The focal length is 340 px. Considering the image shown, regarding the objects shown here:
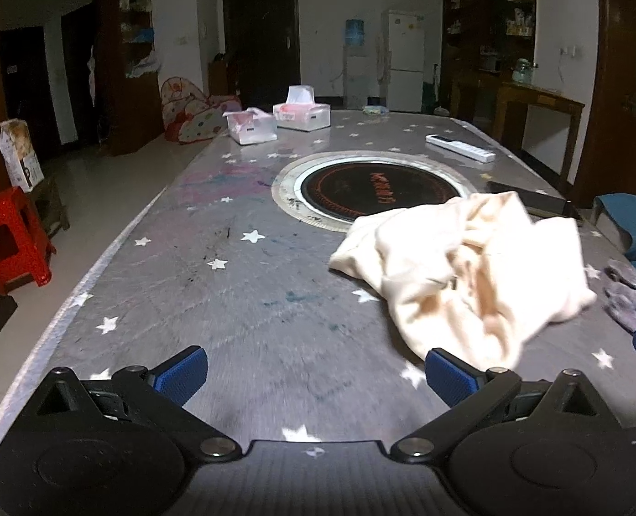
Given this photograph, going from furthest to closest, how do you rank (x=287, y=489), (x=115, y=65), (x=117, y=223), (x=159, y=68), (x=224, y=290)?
1. (x=159, y=68)
2. (x=115, y=65)
3. (x=117, y=223)
4. (x=224, y=290)
5. (x=287, y=489)

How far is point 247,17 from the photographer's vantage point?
3755 mm

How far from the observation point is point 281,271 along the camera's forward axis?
322mm

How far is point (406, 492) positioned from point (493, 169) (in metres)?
0.65

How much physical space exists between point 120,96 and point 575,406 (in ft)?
13.00

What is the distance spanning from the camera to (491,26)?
108.82 inches

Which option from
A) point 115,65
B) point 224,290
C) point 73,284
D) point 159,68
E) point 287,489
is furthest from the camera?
point 159,68

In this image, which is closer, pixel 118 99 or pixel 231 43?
pixel 118 99

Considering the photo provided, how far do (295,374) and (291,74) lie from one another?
4854 millimetres

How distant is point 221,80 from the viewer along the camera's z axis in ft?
12.43

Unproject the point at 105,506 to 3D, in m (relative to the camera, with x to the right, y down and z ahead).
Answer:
(-0.035, 0.040, 0.036)

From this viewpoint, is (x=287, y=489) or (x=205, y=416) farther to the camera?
(x=205, y=416)

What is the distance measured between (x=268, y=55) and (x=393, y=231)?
4.78 meters

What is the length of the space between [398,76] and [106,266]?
177.70 inches

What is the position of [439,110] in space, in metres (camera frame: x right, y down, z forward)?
(1.602, -1.952, 3.981)

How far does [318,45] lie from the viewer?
4037 mm

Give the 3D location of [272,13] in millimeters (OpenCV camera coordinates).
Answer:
(-627, -3379, 3761)

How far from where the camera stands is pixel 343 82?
14.157 feet

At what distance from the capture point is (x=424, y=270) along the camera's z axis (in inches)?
8.64

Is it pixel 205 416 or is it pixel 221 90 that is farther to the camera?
pixel 221 90

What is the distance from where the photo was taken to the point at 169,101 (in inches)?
138.69

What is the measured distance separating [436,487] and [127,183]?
2.92 metres

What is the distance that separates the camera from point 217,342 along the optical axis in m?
0.25
